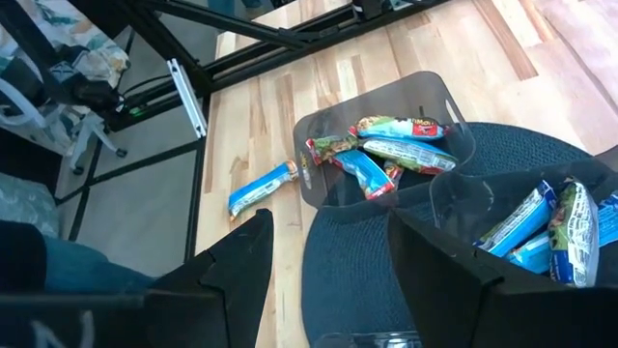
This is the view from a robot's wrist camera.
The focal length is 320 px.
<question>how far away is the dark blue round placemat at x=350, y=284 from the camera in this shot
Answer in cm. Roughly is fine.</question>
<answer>roughly 38cm</answer>
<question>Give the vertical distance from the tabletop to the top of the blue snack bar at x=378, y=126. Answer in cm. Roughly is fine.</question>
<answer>roughly 6cm</answer>
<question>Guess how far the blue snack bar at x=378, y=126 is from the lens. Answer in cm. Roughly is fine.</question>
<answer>roughly 40cm</answer>
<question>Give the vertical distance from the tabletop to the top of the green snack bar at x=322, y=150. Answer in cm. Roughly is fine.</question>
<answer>roughly 5cm</answer>
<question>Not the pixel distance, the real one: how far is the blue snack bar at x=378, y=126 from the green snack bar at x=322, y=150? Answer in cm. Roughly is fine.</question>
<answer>roughly 9cm</answer>
